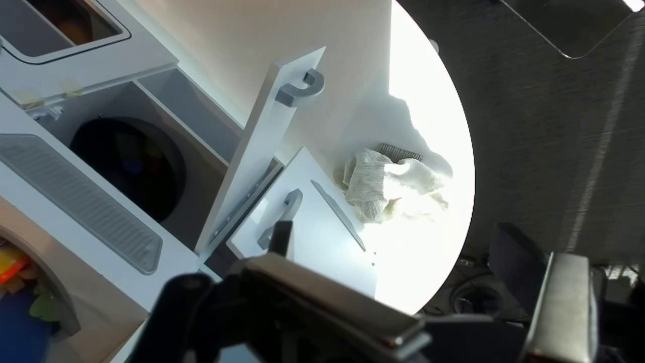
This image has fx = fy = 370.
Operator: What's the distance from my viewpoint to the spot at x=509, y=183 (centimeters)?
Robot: 146.1 cm
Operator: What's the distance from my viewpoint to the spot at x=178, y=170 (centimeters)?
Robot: 52.5 cm
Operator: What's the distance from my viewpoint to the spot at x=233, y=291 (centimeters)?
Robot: 10.7 cm
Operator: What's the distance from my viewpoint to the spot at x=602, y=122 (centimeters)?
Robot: 129.3 cm
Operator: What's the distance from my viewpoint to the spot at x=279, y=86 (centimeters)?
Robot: 34.4 cm
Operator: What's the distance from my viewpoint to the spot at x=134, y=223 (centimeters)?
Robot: 38.2 cm
